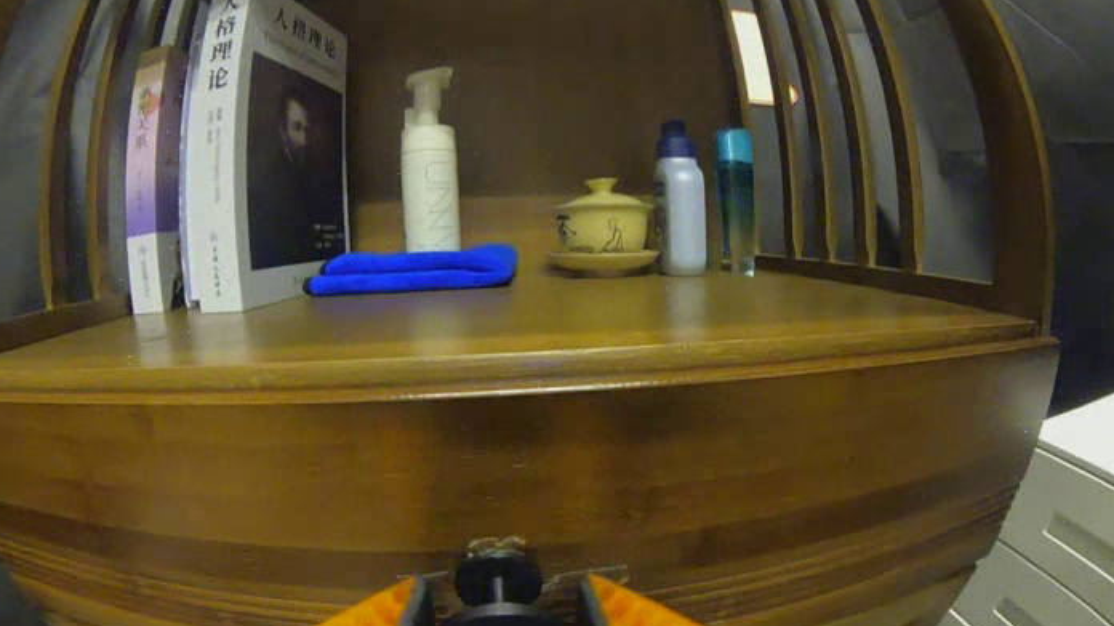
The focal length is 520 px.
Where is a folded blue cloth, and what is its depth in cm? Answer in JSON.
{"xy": [416, 269], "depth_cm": 34.4}
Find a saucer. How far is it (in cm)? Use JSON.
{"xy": [605, 264], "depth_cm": 37.0}
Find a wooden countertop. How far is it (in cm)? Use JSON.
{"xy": [679, 335], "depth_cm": 17.7}
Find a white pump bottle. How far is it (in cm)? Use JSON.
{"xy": [429, 167], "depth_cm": 36.2}
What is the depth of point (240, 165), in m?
0.271
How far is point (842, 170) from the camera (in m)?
0.317
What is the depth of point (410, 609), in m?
0.123
